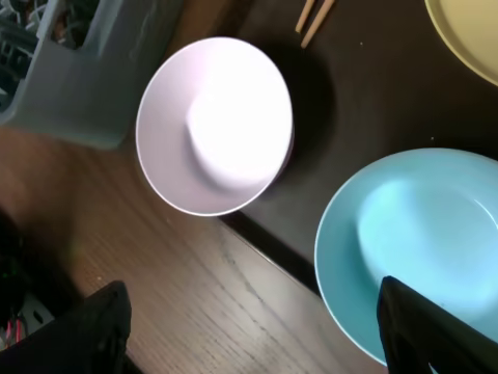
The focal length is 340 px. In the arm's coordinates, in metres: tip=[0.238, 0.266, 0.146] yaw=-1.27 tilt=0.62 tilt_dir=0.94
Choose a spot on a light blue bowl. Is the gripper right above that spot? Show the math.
Light blue bowl: pixel (440, 219)
Where the gripper would land: (322, 256)
Gap right in the image: about 0.066 m
Gap up in the image: about 0.023 m
Image right, in the arm's axes = (cos(yaw), sin(yaw)) = (cos(-1.27), sin(-1.27)) = (0.296, -0.955)
Image up, in the arm's axes = (-sin(yaw), cos(yaw)) = (0.955, 0.296)
Move = gap right * image right + gap up * image up = 0.066 * (0.296, -0.955) + 0.023 * (0.955, 0.296) = (0.042, -0.056) m
Target = tip + move = (0.238, 0.266) + (0.042, -0.056) = (0.280, 0.210) m
Length of the move = sqrt(0.042^2 + (-0.056)^2) = 0.070 m
Lined up (within 0.02 m)? 0.070 >= 0.02, so no
